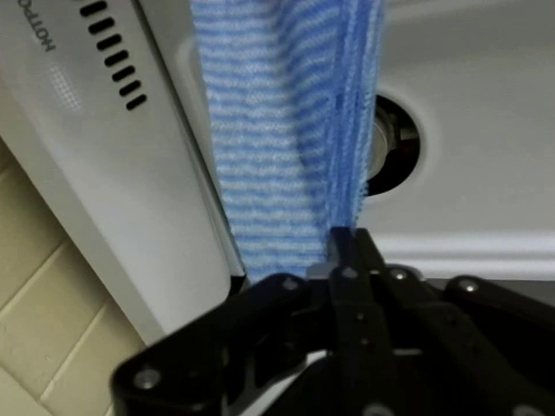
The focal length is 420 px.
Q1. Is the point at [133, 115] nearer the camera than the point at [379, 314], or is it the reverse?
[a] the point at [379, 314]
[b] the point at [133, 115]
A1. a

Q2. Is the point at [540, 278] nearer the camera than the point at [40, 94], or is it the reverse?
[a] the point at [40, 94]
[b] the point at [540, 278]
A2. a

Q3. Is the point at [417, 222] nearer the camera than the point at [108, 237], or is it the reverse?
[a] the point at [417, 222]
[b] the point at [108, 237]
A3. b

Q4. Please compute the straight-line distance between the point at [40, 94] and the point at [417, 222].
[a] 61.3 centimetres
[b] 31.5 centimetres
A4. b

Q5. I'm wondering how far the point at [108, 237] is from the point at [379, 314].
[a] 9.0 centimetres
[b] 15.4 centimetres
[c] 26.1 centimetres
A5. c

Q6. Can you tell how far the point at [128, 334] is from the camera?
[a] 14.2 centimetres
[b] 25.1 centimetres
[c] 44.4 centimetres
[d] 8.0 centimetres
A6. c

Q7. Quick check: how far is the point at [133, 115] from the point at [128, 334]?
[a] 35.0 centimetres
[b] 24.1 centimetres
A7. b

